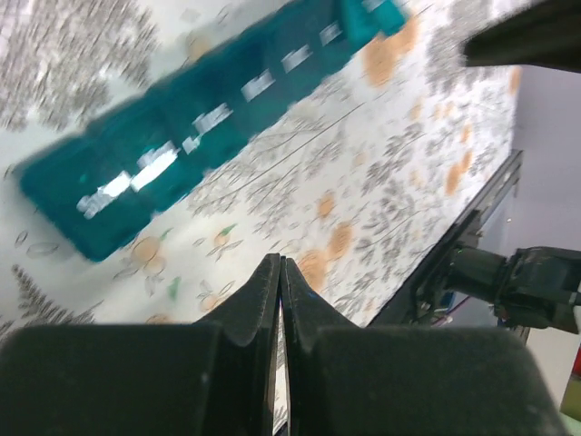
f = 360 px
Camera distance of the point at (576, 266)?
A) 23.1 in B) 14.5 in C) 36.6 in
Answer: B)
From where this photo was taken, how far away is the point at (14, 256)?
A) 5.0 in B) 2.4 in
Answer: A)
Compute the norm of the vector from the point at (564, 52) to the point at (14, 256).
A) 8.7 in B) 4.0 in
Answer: A)
